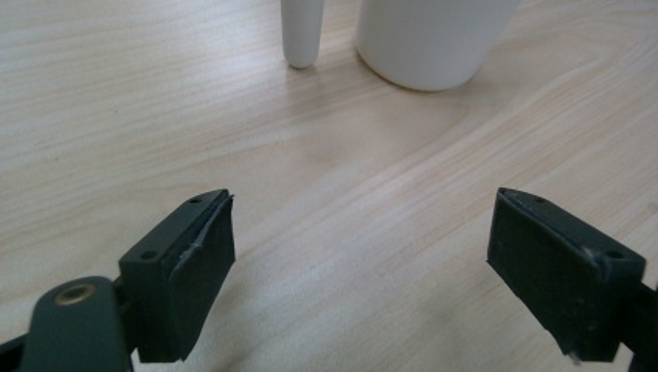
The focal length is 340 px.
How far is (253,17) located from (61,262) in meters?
0.153

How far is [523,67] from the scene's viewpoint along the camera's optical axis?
199mm

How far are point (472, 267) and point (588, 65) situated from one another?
17.1 centimetres

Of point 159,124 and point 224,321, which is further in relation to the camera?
point 159,124

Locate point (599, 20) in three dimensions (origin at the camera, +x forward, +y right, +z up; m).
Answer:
(0.240, 0.194, 0.119)

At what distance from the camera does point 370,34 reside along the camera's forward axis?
163 mm

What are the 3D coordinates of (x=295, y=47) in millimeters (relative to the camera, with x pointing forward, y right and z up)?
(160, -16, 66)

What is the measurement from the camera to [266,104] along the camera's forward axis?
0.521 feet

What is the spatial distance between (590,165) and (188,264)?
0.610 feet

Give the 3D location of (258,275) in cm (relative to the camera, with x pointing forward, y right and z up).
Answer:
(11.8, -2.5, -3.1)

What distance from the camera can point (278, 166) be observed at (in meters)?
0.141

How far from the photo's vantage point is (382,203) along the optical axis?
139 millimetres

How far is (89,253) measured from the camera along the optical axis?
0.113 metres

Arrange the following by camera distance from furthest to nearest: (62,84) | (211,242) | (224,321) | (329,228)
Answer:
(62,84) → (329,228) → (224,321) → (211,242)

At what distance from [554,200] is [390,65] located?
3.88 inches

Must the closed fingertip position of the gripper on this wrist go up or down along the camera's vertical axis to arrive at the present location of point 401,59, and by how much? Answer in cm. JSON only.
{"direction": "up", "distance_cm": 6.7}

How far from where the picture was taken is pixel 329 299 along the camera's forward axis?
0.117 metres

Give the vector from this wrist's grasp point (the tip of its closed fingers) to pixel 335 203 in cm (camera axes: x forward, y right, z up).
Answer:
(2.2, -0.7, 0.0)

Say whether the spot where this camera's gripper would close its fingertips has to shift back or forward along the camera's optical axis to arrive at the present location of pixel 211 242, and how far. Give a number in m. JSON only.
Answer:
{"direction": "back", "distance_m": 0.031}

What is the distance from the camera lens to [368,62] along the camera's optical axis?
0.173 m

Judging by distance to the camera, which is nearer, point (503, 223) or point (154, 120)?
point (503, 223)

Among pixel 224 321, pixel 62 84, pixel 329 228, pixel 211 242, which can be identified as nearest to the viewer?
pixel 211 242

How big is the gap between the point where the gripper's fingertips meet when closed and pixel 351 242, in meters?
0.020

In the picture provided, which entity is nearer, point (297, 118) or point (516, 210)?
point (516, 210)

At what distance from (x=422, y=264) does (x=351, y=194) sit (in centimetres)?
3.9

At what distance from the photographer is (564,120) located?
0.587 feet

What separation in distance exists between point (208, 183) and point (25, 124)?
80mm
